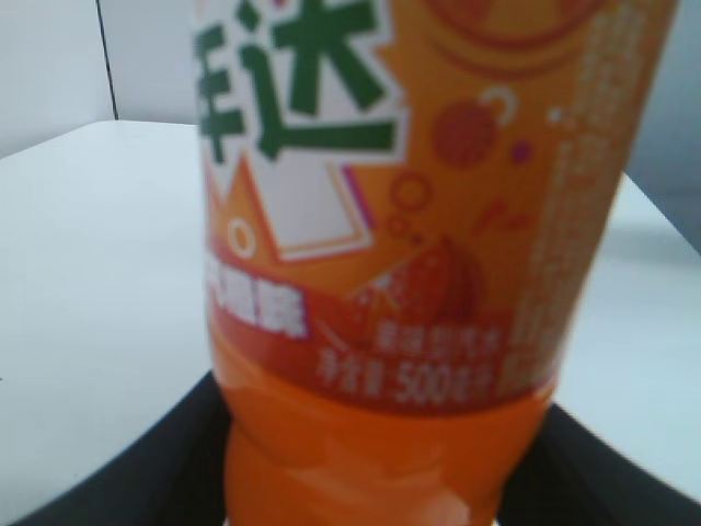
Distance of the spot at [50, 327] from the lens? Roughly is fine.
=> 24cm.
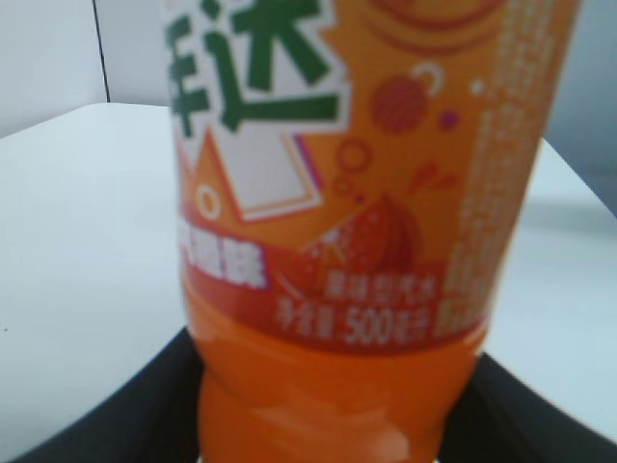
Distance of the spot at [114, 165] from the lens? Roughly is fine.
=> 39cm.
